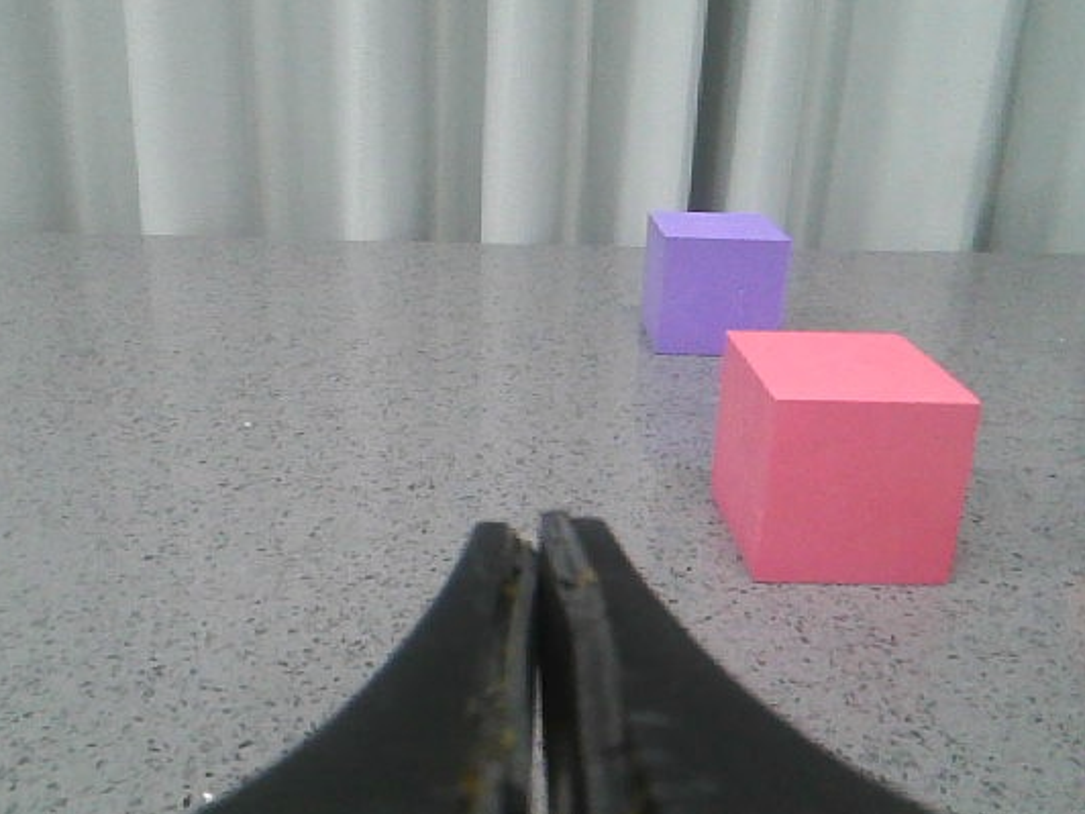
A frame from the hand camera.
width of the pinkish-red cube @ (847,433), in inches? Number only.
3.3
